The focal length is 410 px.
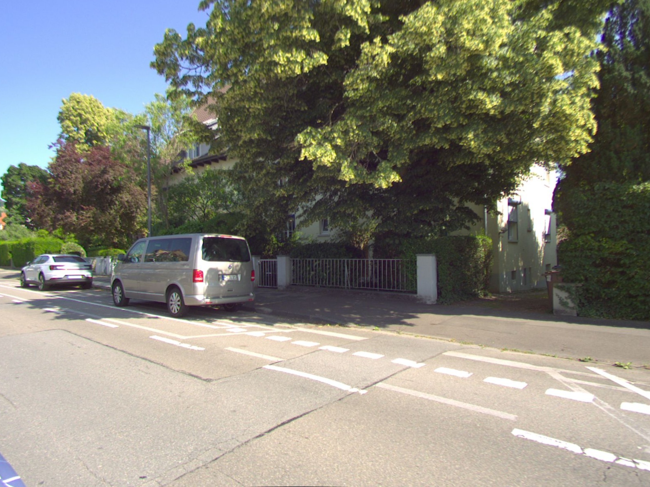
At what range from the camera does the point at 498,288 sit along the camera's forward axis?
1546cm

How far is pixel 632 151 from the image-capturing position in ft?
26.8

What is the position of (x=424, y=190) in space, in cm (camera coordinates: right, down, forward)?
(280, -146, 1169)

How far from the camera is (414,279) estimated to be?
11112mm

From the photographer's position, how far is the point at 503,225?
1583 cm

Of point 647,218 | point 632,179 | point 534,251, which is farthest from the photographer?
point 534,251

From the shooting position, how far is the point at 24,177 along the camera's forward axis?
48849mm

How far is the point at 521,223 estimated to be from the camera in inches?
707

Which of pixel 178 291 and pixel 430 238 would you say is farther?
pixel 430 238

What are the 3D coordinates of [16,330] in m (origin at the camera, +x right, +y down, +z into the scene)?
(-6.14, 1.68, 7.71)

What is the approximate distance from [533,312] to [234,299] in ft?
22.1

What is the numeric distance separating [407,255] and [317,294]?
10.1ft

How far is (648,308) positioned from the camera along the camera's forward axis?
8157mm

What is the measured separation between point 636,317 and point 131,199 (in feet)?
80.9

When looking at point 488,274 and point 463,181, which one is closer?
point 463,181

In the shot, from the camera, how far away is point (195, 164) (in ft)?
86.1

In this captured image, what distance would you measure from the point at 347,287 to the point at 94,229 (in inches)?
709

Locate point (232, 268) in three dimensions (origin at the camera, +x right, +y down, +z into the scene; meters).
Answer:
(-2.18, 0.58, 9.43)

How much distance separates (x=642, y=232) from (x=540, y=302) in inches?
149

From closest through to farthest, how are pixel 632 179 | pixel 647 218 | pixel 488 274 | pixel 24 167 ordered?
pixel 647 218, pixel 632 179, pixel 488 274, pixel 24 167

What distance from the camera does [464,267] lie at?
11539 mm

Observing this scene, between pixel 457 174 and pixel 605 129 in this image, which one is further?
pixel 457 174

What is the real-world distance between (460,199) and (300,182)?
5.69 meters
